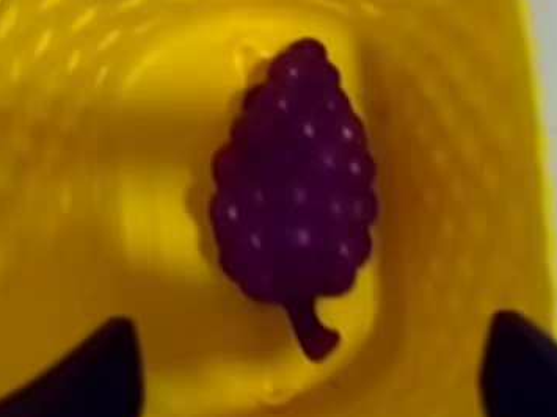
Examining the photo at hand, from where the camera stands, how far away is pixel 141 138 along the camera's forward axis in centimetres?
29.1

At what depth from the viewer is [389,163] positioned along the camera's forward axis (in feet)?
0.916

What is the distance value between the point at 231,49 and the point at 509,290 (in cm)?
17.6

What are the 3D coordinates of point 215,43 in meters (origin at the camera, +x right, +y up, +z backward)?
(-0.031, 0.081, -0.290)

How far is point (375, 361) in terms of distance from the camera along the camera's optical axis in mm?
277

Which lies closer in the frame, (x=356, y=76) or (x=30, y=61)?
(x=30, y=61)

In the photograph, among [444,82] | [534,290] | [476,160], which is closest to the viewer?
[534,290]

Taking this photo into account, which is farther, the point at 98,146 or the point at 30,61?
the point at 98,146

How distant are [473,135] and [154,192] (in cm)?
15.3

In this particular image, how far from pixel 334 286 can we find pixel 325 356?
0.150ft

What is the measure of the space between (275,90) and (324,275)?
0.256 ft

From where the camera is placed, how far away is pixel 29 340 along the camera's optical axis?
0.212 m

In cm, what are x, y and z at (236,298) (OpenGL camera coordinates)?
(-2.0, -4.3, -28.6)

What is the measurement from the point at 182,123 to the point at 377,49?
0.100 meters

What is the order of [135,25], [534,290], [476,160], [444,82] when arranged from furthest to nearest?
[135,25], [444,82], [476,160], [534,290]

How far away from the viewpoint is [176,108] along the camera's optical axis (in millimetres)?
291

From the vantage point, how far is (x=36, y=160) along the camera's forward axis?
23.3 cm

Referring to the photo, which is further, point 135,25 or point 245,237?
point 135,25

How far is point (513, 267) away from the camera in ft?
0.614

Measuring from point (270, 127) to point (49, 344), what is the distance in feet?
0.404

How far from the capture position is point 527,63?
0.556ft

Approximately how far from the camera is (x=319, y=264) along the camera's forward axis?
9.55 inches

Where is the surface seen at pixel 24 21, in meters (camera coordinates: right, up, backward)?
(-0.099, 0.073, -0.213)
